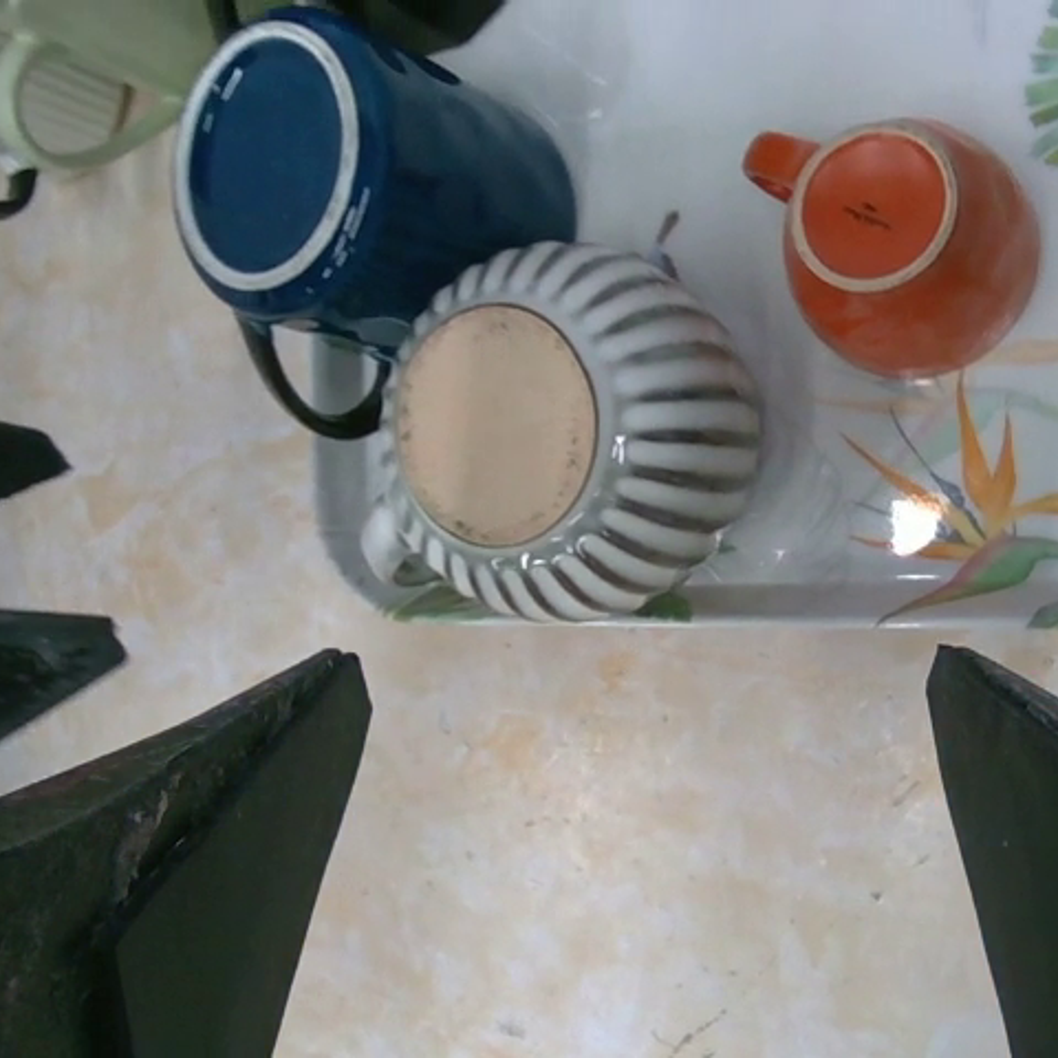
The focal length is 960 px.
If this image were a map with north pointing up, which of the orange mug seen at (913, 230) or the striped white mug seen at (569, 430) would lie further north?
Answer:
the orange mug
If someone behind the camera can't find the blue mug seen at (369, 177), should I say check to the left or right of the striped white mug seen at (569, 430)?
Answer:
left
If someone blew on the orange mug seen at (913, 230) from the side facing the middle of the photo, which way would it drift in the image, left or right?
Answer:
right
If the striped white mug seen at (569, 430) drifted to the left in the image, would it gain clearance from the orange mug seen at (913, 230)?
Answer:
yes
